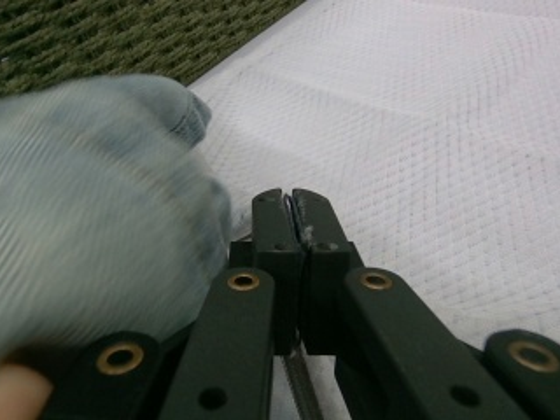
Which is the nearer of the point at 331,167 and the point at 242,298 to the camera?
the point at 242,298

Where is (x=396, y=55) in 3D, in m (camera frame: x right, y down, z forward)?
(0.086, -0.115, 0.286)

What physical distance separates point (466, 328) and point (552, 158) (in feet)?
0.353

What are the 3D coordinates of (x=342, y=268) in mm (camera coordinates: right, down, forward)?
(13, 12, 81)

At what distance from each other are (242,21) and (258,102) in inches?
3.97

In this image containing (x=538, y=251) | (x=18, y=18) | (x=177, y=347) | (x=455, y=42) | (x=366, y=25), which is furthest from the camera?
(x=366, y=25)

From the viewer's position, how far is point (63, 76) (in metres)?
0.240

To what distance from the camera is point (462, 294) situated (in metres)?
0.159

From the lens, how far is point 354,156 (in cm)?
22.4

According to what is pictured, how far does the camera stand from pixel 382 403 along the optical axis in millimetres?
59

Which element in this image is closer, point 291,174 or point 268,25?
point 291,174

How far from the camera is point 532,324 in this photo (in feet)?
0.479

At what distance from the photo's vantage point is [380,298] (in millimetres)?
68

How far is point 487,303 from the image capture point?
15.4 cm

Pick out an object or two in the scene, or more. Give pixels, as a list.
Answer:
- blurred jeans [44, 210]

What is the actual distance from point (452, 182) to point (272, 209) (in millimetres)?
134

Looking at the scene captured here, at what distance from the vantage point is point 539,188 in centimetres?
18.6

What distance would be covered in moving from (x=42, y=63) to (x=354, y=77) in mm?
207
